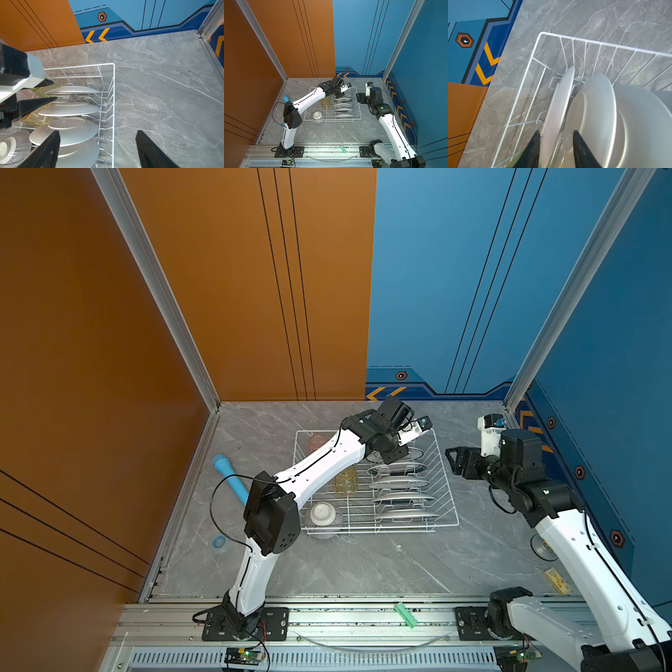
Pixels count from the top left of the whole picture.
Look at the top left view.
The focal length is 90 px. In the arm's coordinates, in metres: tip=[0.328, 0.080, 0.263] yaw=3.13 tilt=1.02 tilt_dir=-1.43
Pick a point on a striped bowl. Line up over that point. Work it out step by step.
Striped bowl: pixel (11, 148)
Where the gripper would land: (117, 138)
Gap right in the picture ≈ -0.327 m
Gap up in the picture ≈ -0.022 m
Picture right, in the arm's axes = (cos(yaw), sin(yaw)) = (cos(3.13), sin(3.13)) = (-1.000, 0.012)
Picture up, in the arm's axes = (-sin(yaw), cos(yaw)) = (-0.012, -1.000)
Move = gap right × picture right + gap up × picture up = -0.327 × (-1.000, 0.012) + (-0.022) × (-0.012, -1.000) = (0.327, 0.018) m
Target = tip + move = (0.328, 0.080) + (0.327, 0.018) = (0.655, 0.098) m
Distance to move = √(0.327² + 0.018²) = 0.327 m
Lined up to begin with (within 0.02 m)? 0.327 ≥ 0.02, so no
